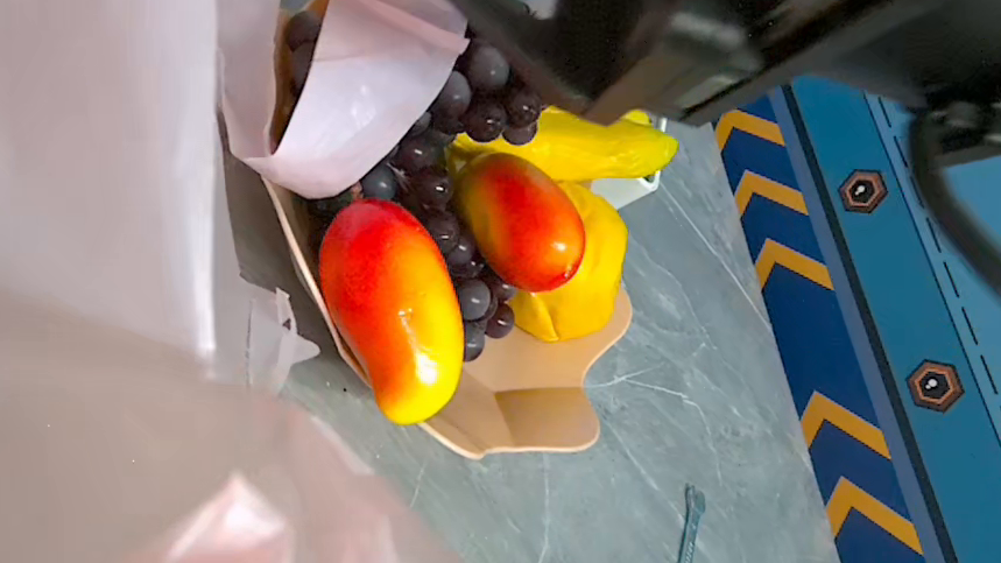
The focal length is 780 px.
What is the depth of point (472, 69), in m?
0.35
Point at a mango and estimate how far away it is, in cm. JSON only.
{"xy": [383, 273], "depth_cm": 29.4}
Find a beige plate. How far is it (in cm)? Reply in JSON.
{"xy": [523, 405], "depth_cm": 40.4}
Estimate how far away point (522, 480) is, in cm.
44.5
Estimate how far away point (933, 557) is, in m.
0.71
